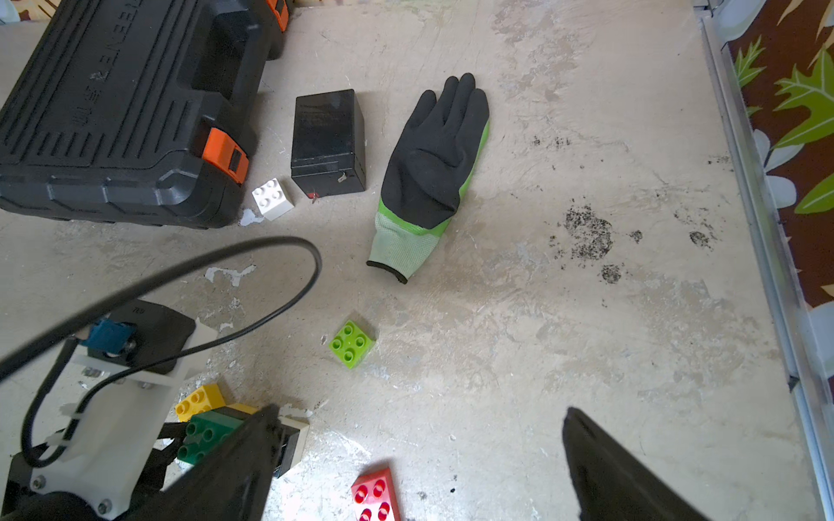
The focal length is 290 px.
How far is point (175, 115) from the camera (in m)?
0.30
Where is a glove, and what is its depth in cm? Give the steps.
Position in the image: (433, 167)
Opposite edges: (384, 269), (473, 76)
Size in the image = sqrt((473 - 384)^2 + (269 - 76)^2) = 213 px
Actual size: about 24.2 cm
Distance = focal length * actual size / size in the image = 290 * 24.2 / 213 = 32.9 cm
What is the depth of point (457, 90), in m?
0.35
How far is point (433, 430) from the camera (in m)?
0.28
